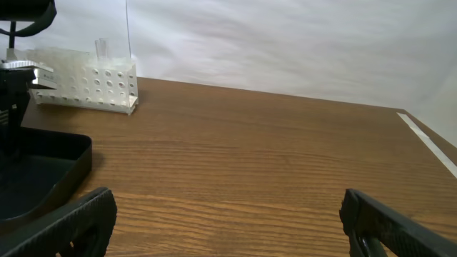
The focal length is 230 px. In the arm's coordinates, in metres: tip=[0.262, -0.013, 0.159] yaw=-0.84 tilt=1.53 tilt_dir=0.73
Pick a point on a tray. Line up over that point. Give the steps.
Tray: at (43, 171)
Where the gripper would land: below the image
Error right in the image ≈ -0.228 m
Error up in the image ≈ 0.162 m
Image right, in the arm's axes = (cos(yaw), sin(yaw)) = (cos(-0.84), sin(-0.84)) = (0.667, -0.745)
Image up, in the arm's axes = (-sin(yaw), cos(yaw)) = (0.745, 0.667)
Move = error right × image right + error up × image up = -0.228 × (0.667, -0.745) + 0.162 × (0.745, 0.667) = (-0.031, 0.278) m
Target = tip + move = (0.262, -0.013) + (-0.031, 0.278) = (0.231, 0.265) m
Distance to move = √((-0.031)² + 0.278²) = 0.280 m
Lined up to begin with (within 0.02 m)? 0.280 ≥ 0.02, so no
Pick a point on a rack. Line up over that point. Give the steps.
Rack: at (86, 88)
Where the gripper would land: below the image
Error right in the image ≈ -0.252 m
Error up in the image ≈ 0.332 m
Image right, in the arm's axes = (cos(yaw), sin(yaw)) = (cos(-0.84), sin(-0.84)) = (0.667, -0.745)
Image up, in the arm's axes = (-sin(yaw), cos(yaw)) = (0.745, 0.667)
Move = error right × image right + error up × image up = -0.252 × (0.667, -0.745) + 0.332 × (0.745, 0.667) = (0.079, 0.409) m
Target = tip + move = (0.262, -0.013) + (0.079, 0.409) = (0.341, 0.396) m
Distance to move = √(0.079² + 0.409²) = 0.417 m
Lined up to begin with (within 0.02 m)? 0.417 ≥ 0.02, so no
